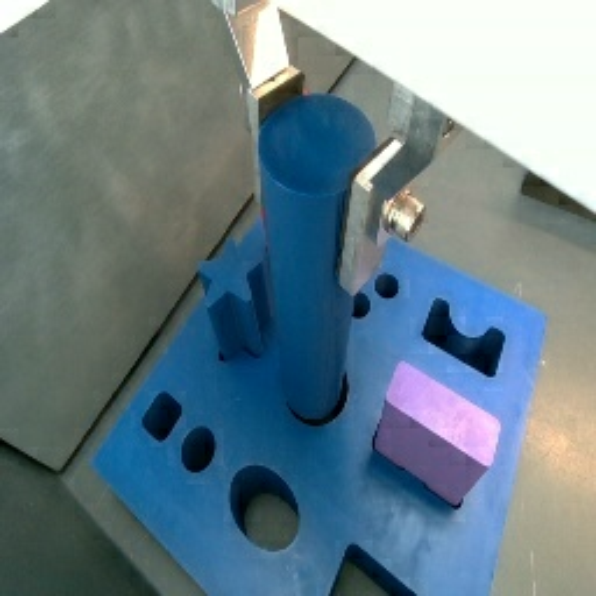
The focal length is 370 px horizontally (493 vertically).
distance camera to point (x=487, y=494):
207 millimetres.
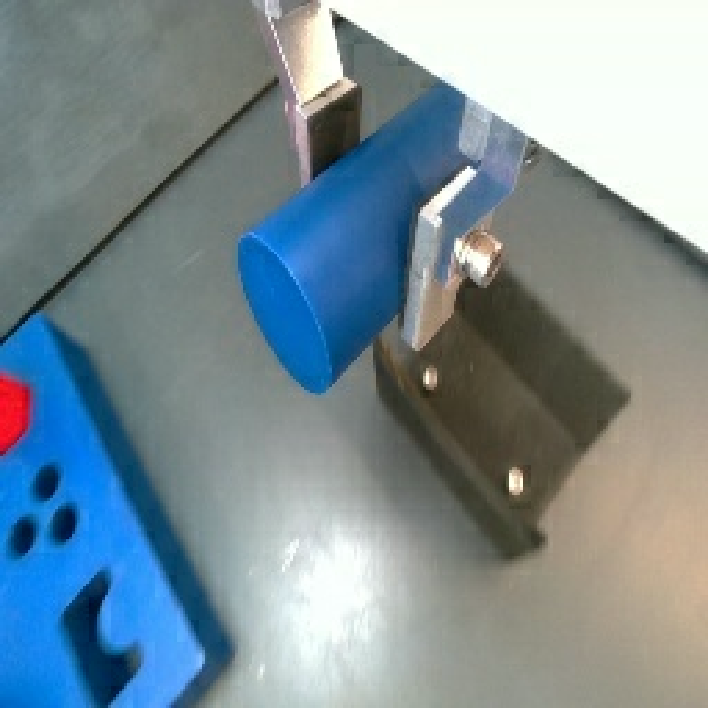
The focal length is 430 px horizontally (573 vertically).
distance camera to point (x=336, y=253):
116 millimetres.
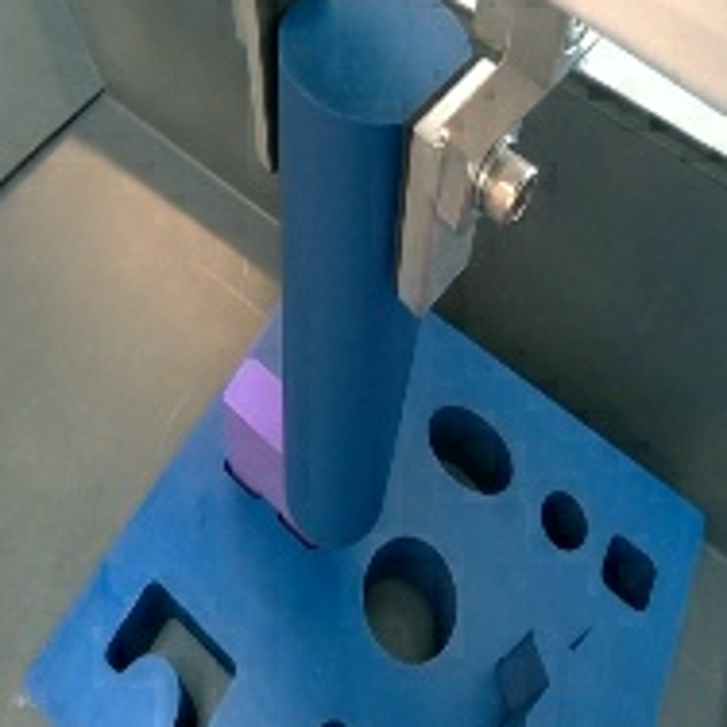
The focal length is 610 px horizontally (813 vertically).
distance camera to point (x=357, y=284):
141 millimetres.
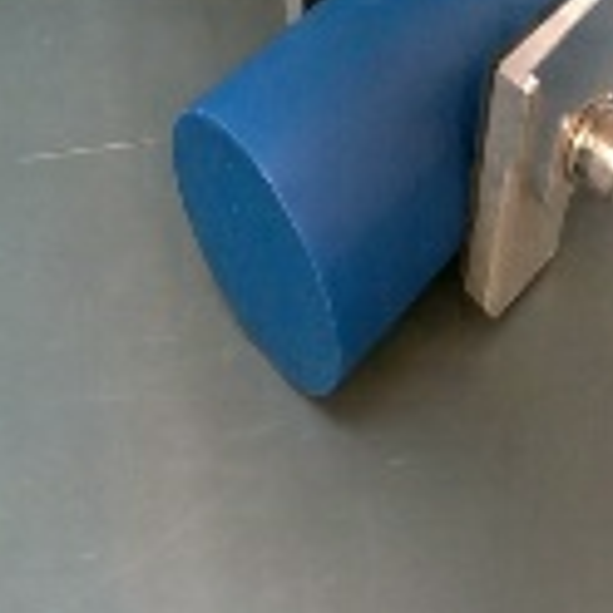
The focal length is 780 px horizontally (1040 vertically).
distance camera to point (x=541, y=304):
139 millimetres.
